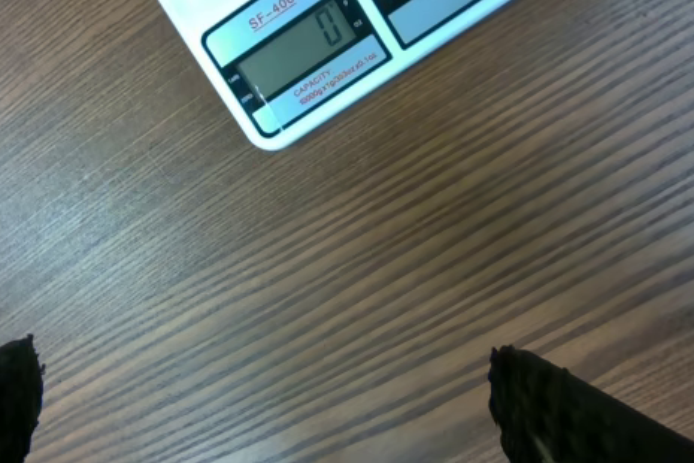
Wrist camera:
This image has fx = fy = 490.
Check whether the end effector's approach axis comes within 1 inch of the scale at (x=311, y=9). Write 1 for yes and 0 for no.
0

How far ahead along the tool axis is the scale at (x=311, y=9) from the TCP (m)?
about 0.156 meters

